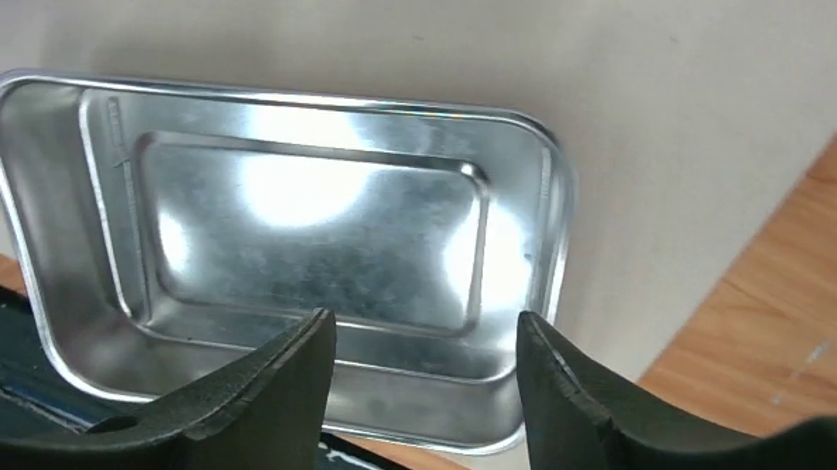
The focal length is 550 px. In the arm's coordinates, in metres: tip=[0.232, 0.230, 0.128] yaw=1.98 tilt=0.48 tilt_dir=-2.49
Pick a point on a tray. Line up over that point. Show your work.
Tray: pixel (187, 216)
Spot straight below the gripper: (465, 201)
Offset right in the picture: about -0.141 m
Offset up in the picture: about -0.014 m
Picture right, in the arm's axes = (cos(yaw), sin(yaw)) = (cos(1.98), sin(1.98)) = (-0.398, 0.917)
Picture up, in the arm's axes = (-sin(yaw), cos(yaw)) = (-0.917, -0.398)
Move = offset right * picture right + offset up * picture up = -0.141 * (-0.398, 0.917) + (-0.014) * (-0.917, -0.398) = (0.069, -0.124) m
Goal = tip + move = (0.232, 0.230) + (0.069, -0.124) = (0.301, 0.106) m
Distance to move = sqrt(0.069^2 + (-0.124)^2) = 0.142 m
Lined up already (within 0.02 m)? 0.142 >= 0.02, so no
